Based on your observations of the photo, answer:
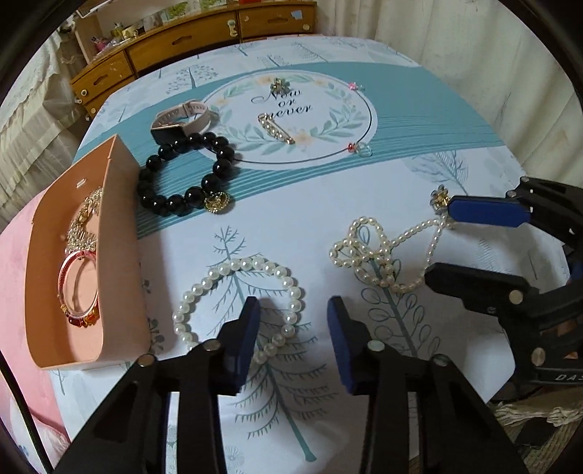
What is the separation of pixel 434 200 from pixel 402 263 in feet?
0.207

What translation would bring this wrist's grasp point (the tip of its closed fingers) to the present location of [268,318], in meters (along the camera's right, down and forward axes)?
(-0.012, 0.006, -0.005)

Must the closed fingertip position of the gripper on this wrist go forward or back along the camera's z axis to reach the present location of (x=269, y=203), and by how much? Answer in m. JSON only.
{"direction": "forward", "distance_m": 0.024}

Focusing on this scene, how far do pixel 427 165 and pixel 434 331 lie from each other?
0.146 metres

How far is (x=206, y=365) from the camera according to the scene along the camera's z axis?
66 mm

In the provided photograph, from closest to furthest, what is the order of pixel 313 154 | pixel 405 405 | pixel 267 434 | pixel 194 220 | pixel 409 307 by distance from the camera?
pixel 405 405, pixel 267 434, pixel 409 307, pixel 194 220, pixel 313 154

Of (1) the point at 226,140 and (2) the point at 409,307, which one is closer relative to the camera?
(2) the point at 409,307

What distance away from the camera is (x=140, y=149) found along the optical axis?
0.617 ft

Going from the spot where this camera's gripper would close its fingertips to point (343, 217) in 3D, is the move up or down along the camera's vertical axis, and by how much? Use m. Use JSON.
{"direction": "up", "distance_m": 0.055}

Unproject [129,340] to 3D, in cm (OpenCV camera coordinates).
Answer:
(-9.2, 5.3, 9.6)

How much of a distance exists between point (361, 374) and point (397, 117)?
0.251 metres

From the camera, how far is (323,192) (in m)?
0.158

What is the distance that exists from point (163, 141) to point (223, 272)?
157mm

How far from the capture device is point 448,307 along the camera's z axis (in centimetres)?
12.2

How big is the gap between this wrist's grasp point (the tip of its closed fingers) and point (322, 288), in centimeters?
2.2

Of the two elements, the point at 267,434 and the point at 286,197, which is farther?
the point at 286,197

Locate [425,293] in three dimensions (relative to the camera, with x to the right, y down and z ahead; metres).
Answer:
(0.090, 0.031, 0.127)

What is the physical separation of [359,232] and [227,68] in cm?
32.9

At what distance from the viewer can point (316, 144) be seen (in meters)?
0.178

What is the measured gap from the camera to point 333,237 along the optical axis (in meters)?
0.144

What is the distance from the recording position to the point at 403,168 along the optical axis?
168mm

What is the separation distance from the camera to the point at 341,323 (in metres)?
0.094

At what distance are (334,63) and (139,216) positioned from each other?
13.46 inches

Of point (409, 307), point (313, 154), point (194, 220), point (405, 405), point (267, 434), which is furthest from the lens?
point (313, 154)

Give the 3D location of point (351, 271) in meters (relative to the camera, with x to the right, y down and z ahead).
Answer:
(0.038, 0.015, 0.135)

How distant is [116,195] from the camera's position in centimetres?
12.5

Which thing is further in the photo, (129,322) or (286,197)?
(286,197)
